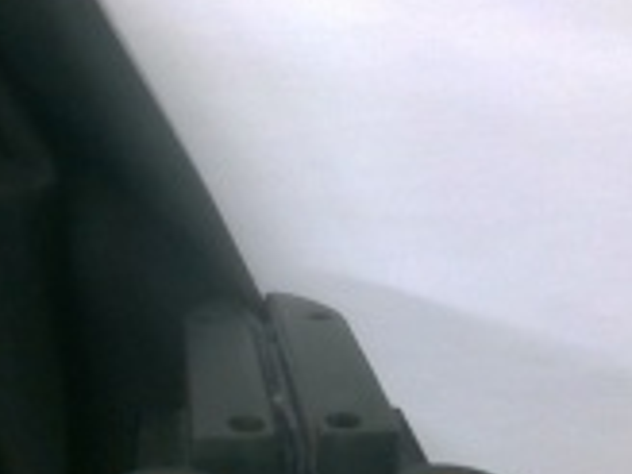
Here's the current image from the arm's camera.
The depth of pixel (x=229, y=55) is 16.1 cm.
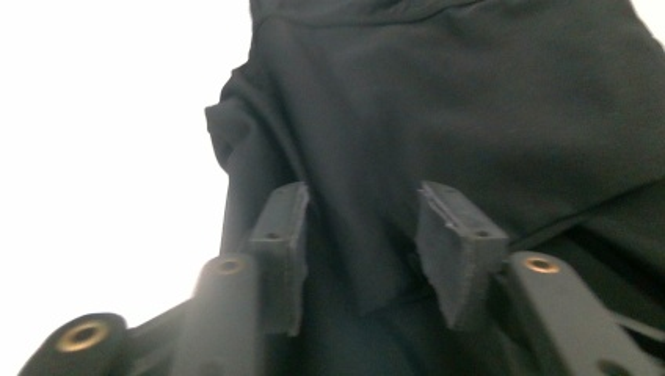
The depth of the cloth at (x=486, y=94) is 16.7 cm.
